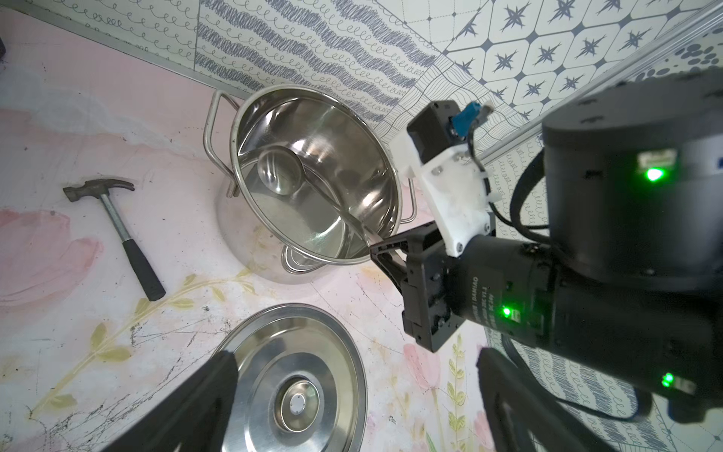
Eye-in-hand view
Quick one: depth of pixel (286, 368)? That's 37.4 cm.
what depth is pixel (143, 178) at It's 37.3 cm away.
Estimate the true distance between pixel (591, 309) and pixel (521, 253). Looks like 3.9 cm.
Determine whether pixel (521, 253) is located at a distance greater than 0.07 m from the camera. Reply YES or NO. YES.
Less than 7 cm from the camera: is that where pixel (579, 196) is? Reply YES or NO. NO.
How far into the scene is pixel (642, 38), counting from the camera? It's roughly 53.4 cm from the lens.
